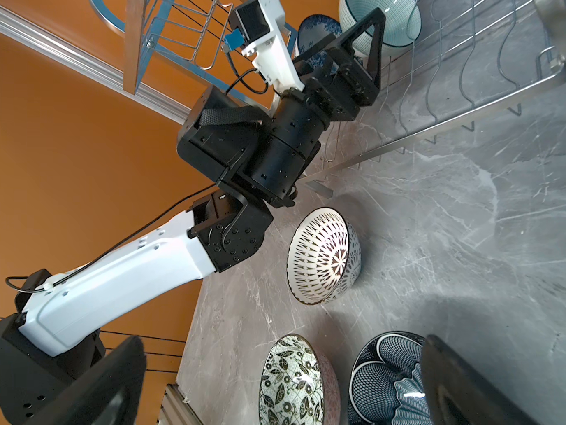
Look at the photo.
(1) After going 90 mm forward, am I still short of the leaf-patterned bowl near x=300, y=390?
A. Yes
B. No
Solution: A.
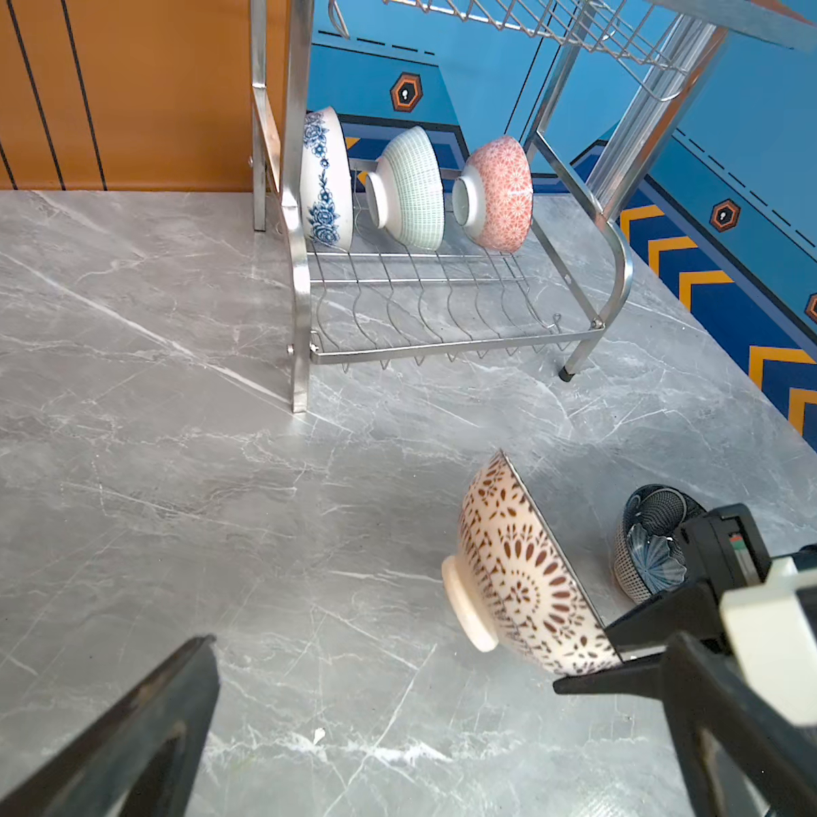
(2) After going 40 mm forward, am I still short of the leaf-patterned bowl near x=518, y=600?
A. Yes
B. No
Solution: A.
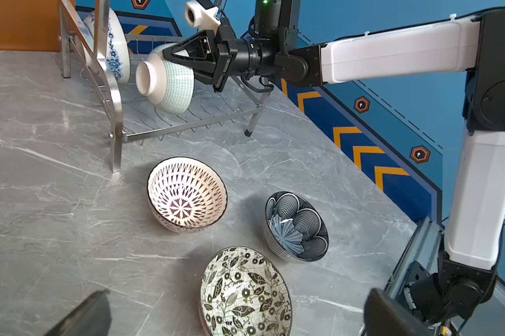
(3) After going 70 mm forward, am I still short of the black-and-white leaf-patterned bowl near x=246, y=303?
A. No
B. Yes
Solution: B.
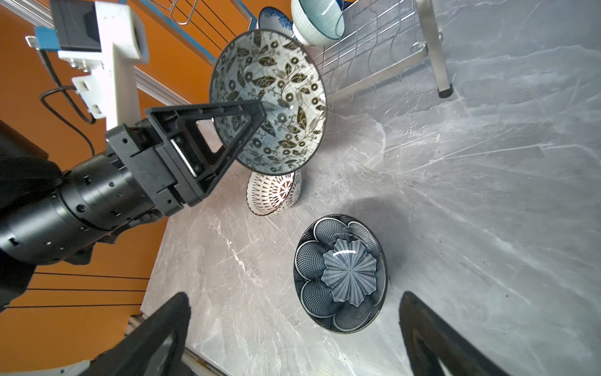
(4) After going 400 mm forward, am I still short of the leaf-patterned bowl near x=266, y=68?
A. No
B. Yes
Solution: A.
